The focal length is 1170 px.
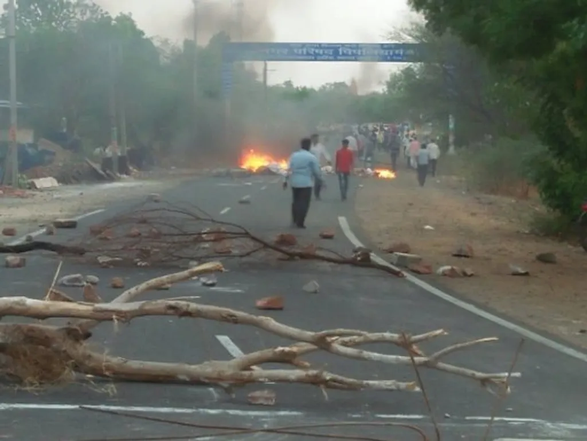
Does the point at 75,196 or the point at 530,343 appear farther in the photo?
the point at 75,196

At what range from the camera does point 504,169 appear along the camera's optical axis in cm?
3838

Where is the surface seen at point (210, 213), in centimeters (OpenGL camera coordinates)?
(-183, 15, -2584)

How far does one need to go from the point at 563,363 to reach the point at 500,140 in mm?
29632

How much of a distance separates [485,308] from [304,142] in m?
9.87

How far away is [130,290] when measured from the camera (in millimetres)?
8398

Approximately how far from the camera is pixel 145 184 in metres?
45.6

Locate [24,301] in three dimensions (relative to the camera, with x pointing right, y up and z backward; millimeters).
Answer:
(-1775, -532, -7734)

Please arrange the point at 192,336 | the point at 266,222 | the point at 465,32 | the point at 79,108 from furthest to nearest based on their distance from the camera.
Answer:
1. the point at 79,108
2. the point at 266,222
3. the point at 465,32
4. the point at 192,336

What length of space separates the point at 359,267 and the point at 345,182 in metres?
15.5

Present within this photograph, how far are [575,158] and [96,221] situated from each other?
9.68 m

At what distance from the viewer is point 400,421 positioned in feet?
23.7

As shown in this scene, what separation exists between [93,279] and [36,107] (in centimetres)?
5282

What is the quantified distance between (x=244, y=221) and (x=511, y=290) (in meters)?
9.53

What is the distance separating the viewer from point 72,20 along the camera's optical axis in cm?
6650

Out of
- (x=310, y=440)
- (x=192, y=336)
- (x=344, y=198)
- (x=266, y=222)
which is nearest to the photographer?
(x=310, y=440)

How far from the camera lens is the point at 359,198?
34719 mm

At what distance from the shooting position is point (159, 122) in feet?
217

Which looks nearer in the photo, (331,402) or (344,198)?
(331,402)

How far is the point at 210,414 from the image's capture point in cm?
722

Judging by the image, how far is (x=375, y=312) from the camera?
1239 centimetres

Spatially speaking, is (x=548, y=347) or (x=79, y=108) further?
(x=79, y=108)

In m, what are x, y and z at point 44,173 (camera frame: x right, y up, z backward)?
(-9.53, 1.79, -44.88)
